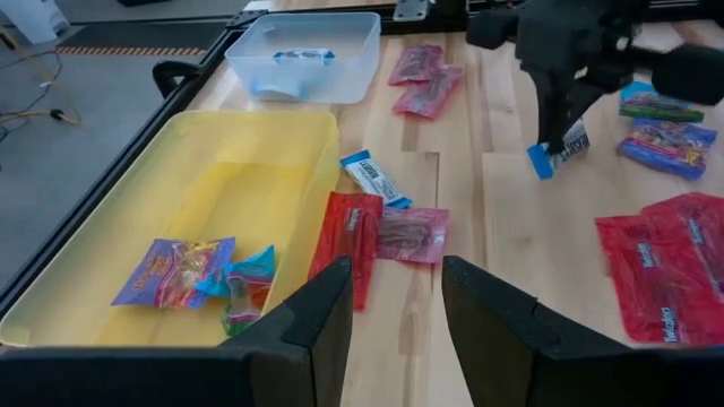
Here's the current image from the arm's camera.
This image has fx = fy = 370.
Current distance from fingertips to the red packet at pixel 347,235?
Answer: 0.215 metres, roughly.
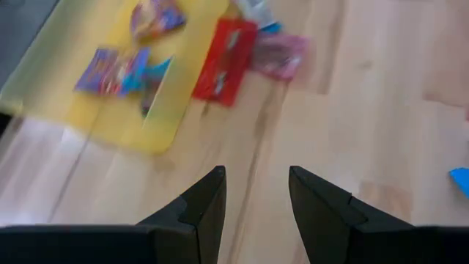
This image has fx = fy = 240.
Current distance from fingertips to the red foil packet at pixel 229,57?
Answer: 0.198 metres, roughly.
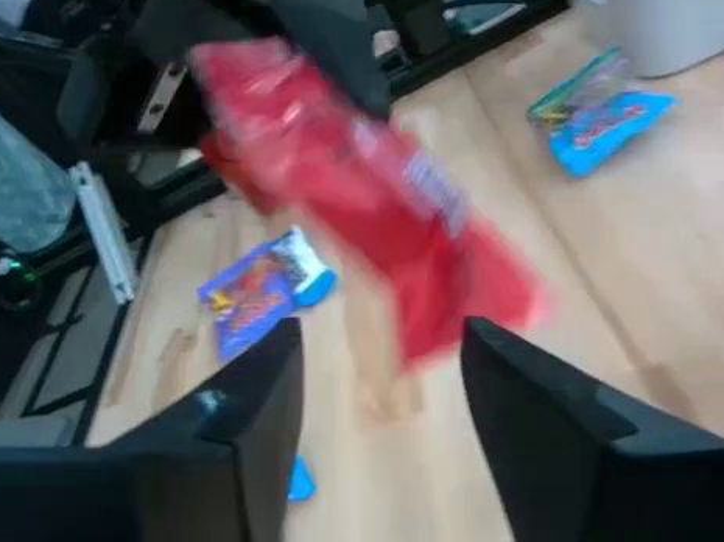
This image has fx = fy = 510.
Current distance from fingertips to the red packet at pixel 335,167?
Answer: 0.049 metres, roughly.
